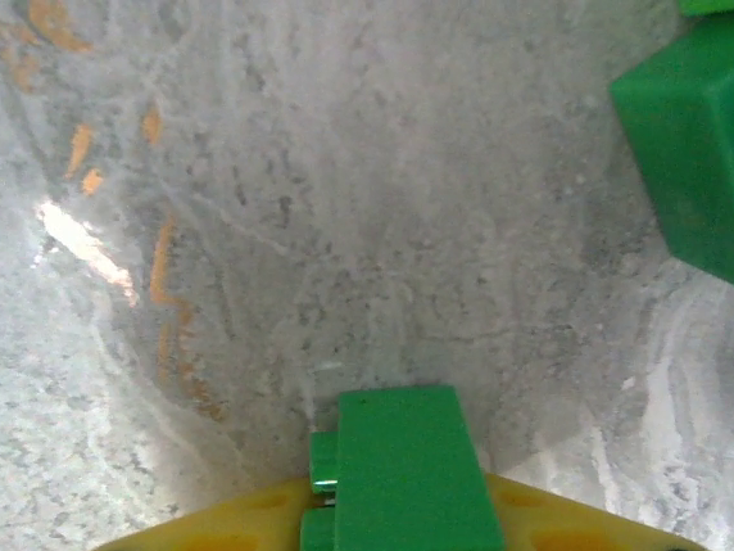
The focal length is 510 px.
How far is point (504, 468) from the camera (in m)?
0.097
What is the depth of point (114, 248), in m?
0.068
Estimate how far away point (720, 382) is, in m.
0.097
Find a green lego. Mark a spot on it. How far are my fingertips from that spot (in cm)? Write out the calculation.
Where the fingertips would meet: pixel (389, 498), depth ≈ 9.3 cm
Green lego: pixel (702, 108), depth ≈ 5.7 cm
Ahead = object depth - fingertip depth = 5.7 - 9.3 = -3.6 cm
Right of the fingertips ≈ 3.5 cm
Down from the fingertips ≈ -5.8 cm
Total distance = √(ahead² + right² + down²) = √((-3.6)² + 3.5² + (-5.8)²) = 7.7 cm
